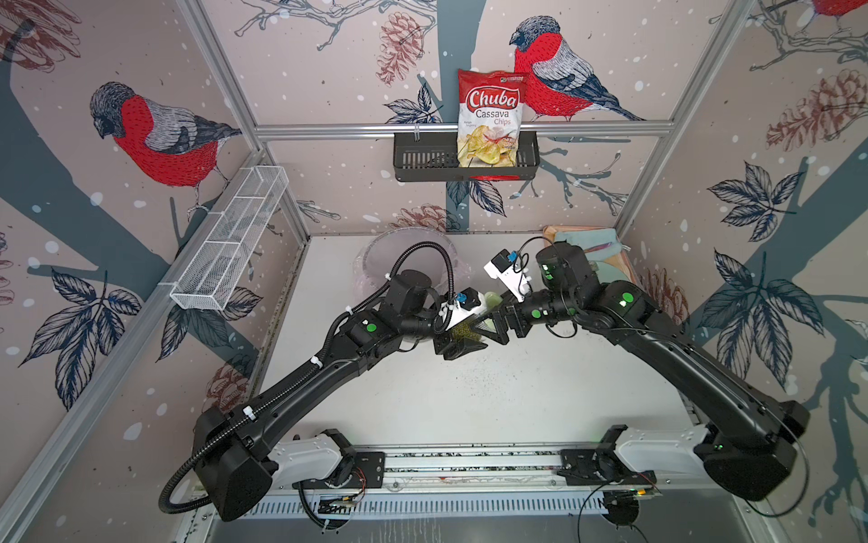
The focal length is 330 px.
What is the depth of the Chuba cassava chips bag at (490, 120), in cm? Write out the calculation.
True size ≈ 24.7 cm
Edge pixels: (489, 168), (492, 71)
Apparent size = √((492 − 489)² + (168 − 71)²) = 97 px
Depth = focal length × true size ÷ apparent size = 330 × 24.7 ÷ 97 = 84.0 cm
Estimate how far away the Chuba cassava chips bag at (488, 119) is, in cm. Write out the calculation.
True size ≈ 17.6 cm
Edge pixels: (456, 118), (521, 120)
Apparent size = √((521 − 456)² + (120 − 118)²) = 65 px
Depth = focal length × true size ÷ apparent size = 330 × 17.6 ÷ 65 = 89.4 cm
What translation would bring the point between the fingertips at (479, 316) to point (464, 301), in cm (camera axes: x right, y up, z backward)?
-3.6, 3.8, 7.2
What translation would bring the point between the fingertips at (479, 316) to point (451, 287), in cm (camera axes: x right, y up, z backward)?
-5.8, 6.3, 7.2
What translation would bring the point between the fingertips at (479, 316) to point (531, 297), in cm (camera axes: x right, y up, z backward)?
8.2, 4.6, 8.0
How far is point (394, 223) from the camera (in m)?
1.261
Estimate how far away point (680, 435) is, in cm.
53.2
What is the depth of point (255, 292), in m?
0.979
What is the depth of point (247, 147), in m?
0.966
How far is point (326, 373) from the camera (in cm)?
46.9
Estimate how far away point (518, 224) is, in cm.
126.2
